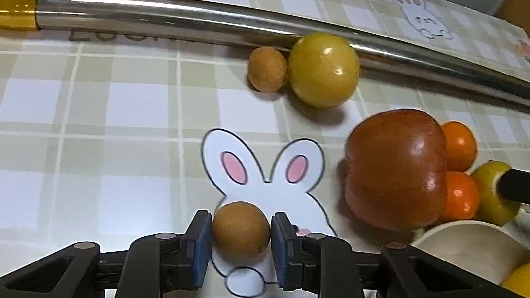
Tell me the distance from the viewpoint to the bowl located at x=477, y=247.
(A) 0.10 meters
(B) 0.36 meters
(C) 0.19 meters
C

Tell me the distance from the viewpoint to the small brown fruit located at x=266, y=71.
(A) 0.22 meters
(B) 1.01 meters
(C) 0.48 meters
A

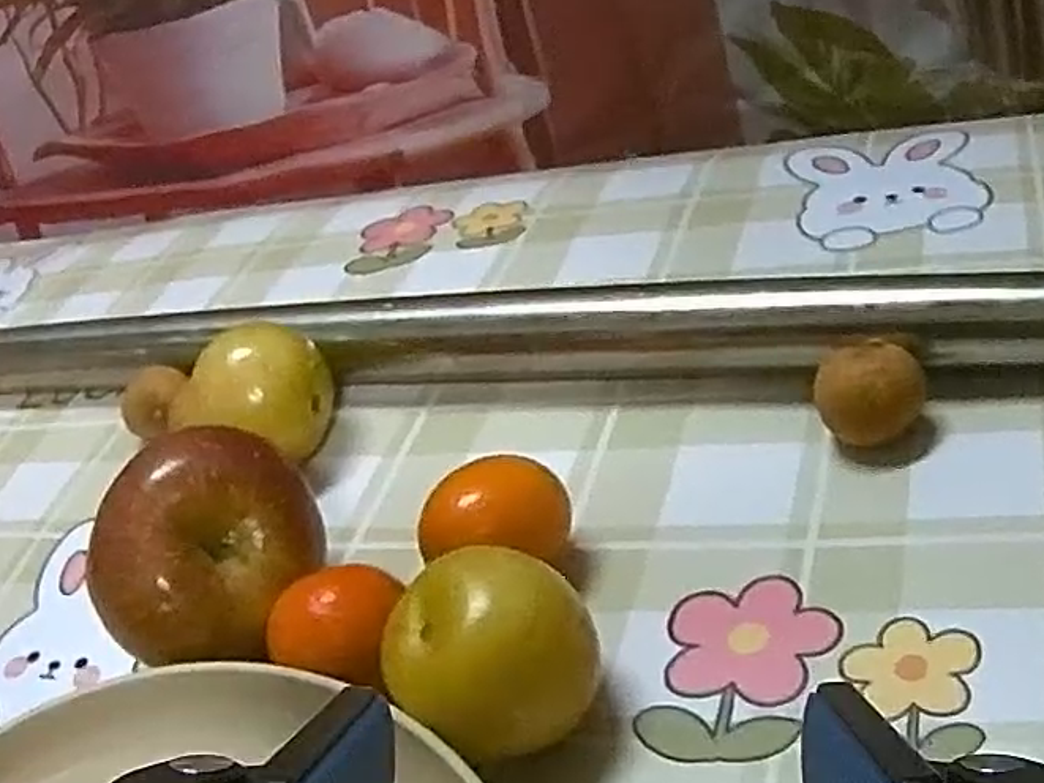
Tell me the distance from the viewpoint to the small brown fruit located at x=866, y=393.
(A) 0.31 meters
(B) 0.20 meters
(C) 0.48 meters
A

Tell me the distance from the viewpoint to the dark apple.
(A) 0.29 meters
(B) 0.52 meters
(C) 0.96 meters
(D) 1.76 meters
A

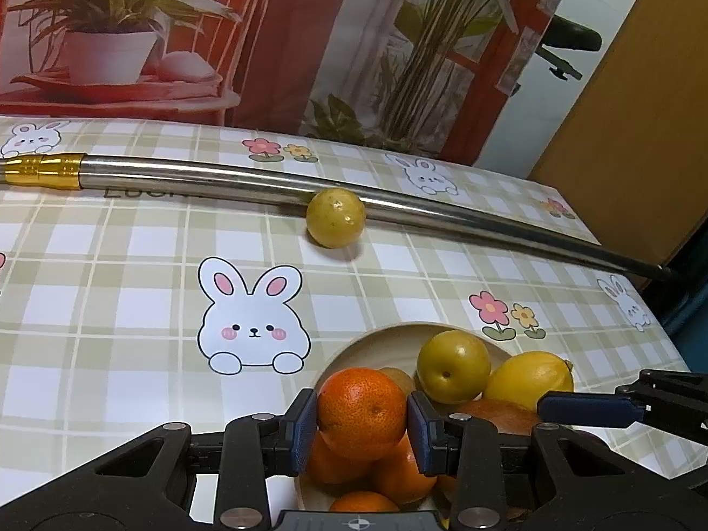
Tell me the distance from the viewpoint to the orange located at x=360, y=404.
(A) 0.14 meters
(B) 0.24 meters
A

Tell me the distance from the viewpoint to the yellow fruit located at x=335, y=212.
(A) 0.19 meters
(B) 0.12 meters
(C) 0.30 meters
C

